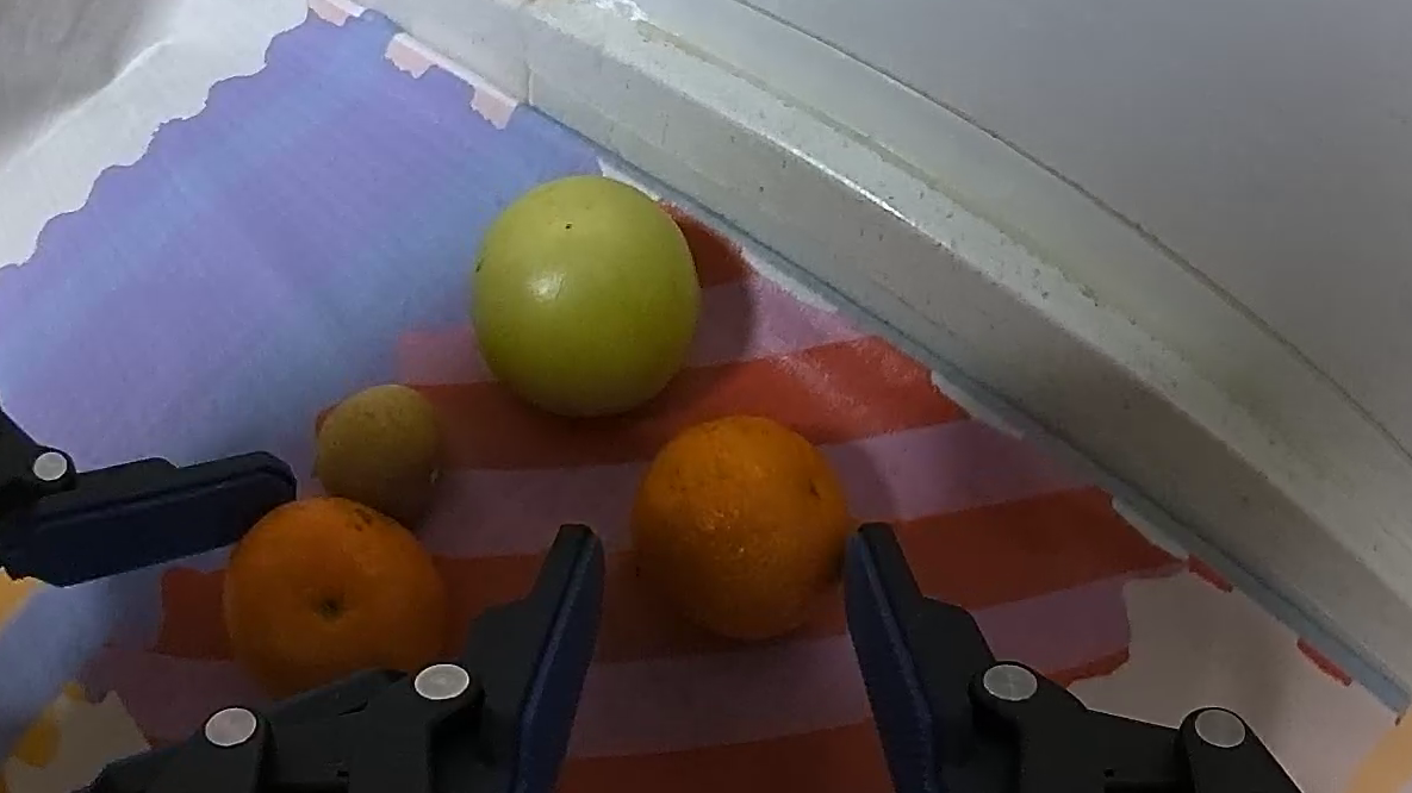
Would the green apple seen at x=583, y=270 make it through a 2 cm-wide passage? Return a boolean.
false
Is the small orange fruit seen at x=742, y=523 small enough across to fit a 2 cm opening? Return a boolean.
false
